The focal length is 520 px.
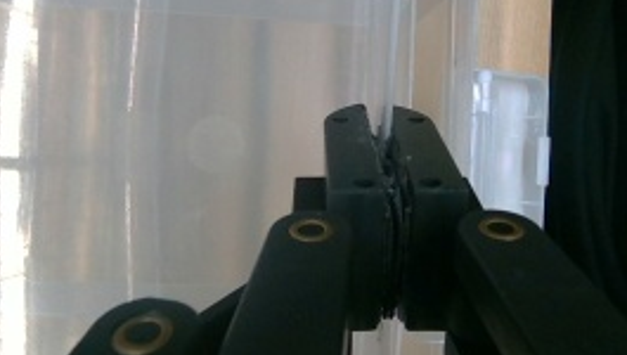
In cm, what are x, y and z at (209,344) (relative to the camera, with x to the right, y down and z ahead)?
(-1.3, 2.1, 6.5)

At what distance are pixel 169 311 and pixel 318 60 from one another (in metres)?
0.18

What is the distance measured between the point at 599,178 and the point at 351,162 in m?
0.24

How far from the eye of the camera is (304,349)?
0.06m

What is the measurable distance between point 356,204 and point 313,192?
0.01 m

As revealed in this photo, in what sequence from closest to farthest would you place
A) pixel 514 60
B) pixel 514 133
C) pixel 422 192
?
pixel 422 192 < pixel 514 133 < pixel 514 60

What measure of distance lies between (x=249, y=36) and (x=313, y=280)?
18.7 centimetres

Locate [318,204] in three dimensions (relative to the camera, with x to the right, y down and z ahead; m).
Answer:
(0.001, 0.005, 0.096)

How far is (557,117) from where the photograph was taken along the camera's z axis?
0.934 feet

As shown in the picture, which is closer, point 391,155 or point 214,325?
point 214,325

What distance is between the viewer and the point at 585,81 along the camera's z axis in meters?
0.28

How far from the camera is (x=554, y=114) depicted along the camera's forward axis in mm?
285

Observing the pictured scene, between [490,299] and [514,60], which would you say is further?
[514,60]

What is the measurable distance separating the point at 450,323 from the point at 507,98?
0.14 metres

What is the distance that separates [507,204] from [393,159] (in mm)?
125

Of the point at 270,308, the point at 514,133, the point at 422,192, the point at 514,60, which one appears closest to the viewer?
the point at 270,308

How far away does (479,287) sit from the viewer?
0.07m

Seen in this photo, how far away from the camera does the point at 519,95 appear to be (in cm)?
20.3

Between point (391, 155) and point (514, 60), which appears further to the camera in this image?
point (514, 60)

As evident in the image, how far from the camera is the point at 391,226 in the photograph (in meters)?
0.09

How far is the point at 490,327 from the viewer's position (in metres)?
0.07

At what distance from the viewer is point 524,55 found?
273mm

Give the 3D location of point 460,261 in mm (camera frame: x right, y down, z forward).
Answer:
(22, 12, 75)
